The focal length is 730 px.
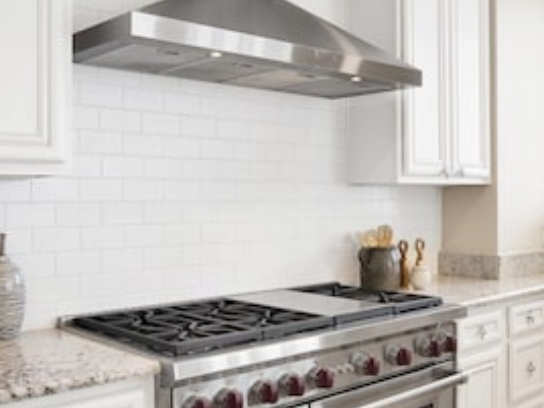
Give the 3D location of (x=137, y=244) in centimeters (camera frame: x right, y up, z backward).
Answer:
(-49, -15, -274)

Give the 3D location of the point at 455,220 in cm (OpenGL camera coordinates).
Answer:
(100, -9, -389)

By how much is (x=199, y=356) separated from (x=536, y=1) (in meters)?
2.97

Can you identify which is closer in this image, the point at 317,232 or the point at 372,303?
the point at 372,303

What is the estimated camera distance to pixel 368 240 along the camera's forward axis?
3.40 meters

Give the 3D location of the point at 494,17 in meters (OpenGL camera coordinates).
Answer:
(1.15, 0.97, -3.67)

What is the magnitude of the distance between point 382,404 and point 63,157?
53.0 inches

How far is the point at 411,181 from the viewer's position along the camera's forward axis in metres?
3.29

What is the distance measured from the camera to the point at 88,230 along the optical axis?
2621 mm

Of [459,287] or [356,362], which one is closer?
[356,362]

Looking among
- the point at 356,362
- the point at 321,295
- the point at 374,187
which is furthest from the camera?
the point at 374,187

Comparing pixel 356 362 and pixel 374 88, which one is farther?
pixel 374 88

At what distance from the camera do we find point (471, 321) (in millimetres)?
3045

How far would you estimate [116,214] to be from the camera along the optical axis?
106 inches

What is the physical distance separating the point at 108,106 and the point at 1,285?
0.75 meters

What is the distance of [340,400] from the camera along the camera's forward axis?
2450 mm

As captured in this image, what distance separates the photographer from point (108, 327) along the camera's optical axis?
2.35m

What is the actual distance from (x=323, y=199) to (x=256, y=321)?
3.57ft

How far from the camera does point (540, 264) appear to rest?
12.9 feet

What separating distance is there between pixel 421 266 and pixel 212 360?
1617mm

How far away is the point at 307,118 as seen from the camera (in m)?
3.30

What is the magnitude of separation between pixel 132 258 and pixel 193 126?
56 centimetres

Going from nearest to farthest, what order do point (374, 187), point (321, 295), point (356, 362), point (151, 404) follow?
point (151, 404) → point (356, 362) → point (321, 295) → point (374, 187)
